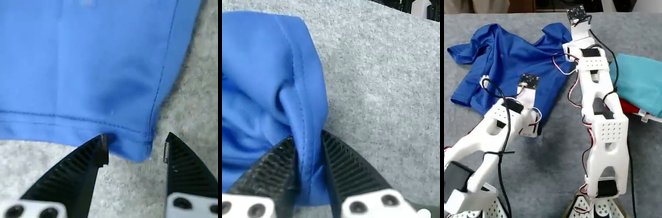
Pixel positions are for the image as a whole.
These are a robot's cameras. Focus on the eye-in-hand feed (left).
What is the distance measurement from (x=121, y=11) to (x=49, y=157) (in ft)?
0.361

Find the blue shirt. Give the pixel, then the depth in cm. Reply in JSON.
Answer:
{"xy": [90, 59], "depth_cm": 13.2}

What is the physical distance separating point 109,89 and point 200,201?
3.23 inches

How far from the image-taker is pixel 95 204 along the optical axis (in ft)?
0.523

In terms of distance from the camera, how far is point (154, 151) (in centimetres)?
14.7

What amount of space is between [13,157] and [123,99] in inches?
3.60

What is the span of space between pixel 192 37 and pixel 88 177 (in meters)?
0.101

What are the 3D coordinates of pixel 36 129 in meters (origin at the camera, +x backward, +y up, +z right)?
(-0.143, -0.014, -0.049)

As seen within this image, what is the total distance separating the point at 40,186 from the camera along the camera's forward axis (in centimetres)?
8.8

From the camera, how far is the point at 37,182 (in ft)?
0.296

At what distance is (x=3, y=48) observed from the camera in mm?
131

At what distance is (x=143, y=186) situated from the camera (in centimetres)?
15.5

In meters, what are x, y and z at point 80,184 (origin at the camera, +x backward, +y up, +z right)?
(-0.089, -0.032, -0.012)

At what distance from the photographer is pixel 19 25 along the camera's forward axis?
12.8cm

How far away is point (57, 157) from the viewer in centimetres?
15.2
